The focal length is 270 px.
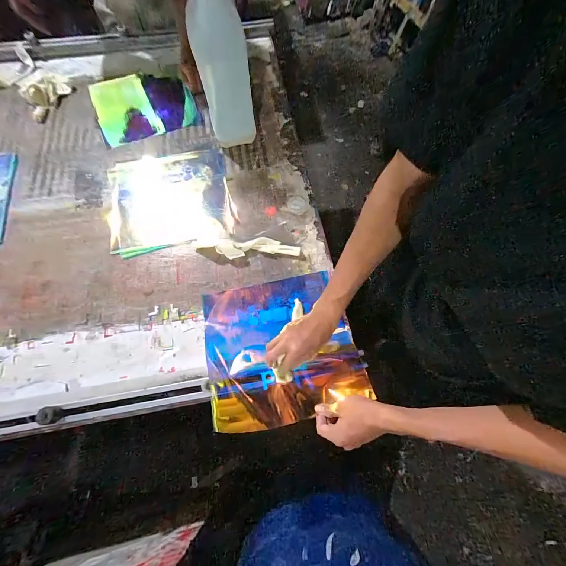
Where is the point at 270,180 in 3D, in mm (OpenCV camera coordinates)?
(-34, -279, 727)

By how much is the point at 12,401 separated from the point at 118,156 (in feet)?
2.093

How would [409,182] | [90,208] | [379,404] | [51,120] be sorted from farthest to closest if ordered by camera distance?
[51,120]
[90,208]
[379,404]
[409,182]

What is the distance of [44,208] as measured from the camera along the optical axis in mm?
688

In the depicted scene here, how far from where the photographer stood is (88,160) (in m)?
0.752

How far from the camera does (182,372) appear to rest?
552 mm

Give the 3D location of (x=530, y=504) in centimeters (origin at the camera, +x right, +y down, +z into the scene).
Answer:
(46.4, 41.4, 50.2)

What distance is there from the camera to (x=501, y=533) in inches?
19.19

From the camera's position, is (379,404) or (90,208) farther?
(90,208)

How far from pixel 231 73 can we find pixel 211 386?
87.4cm

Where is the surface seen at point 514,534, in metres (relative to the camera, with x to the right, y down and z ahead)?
(0.415, 0.449, 0.480)

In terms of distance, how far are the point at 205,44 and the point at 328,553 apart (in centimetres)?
117.2

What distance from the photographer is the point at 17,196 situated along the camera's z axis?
696 mm

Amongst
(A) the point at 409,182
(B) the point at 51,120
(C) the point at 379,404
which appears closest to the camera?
(A) the point at 409,182

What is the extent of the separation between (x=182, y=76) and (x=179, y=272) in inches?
24.66

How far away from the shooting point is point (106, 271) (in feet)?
2.082

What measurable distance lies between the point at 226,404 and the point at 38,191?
0.739 metres

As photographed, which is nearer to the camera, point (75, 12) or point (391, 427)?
point (391, 427)

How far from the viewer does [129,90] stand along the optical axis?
0.877m

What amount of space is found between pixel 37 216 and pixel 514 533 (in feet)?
3.987

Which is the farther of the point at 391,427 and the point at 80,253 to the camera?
the point at 80,253

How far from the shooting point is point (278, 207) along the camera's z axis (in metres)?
0.700

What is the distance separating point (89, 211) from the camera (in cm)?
69.6
